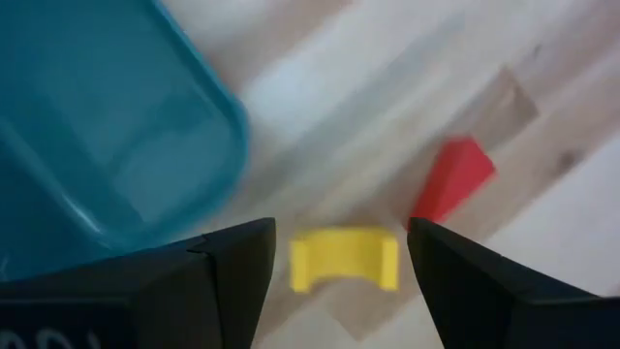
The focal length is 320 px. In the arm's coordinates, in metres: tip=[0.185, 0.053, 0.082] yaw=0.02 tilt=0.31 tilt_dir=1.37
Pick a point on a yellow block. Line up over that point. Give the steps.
Yellow block: pixel (344, 261)
Spot straight below the gripper: (320, 201)
Offset right in the picture ≈ 0.012 m
Offset up in the picture ≈ -0.033 m
Picture right, in the arm's axes = (cos(yaw), sin(yaw)) = (cos(0.02), sin(0.02)) = (1.000, 0.020)
Picture up, in the arm's axes = (-sin(yaw), cos(yaw)) = (-0.020, 1.000)
Move = offset right · picture right + offset up · picture up = 0.012 · (1.000, 0.020) + (-0.033) · (-0.020, 1.000) = (0.013, -0.033) m
Goal = tip + move = (0.185, 0.053) + (0.013, -0.033) = (0.198, 0.020) m
Distance to move = √(0.013² + (-0.033)²) = 0.035 m
Lined up to begin with (within 0.02 m)? 0.035 ≥ 0.02, so no
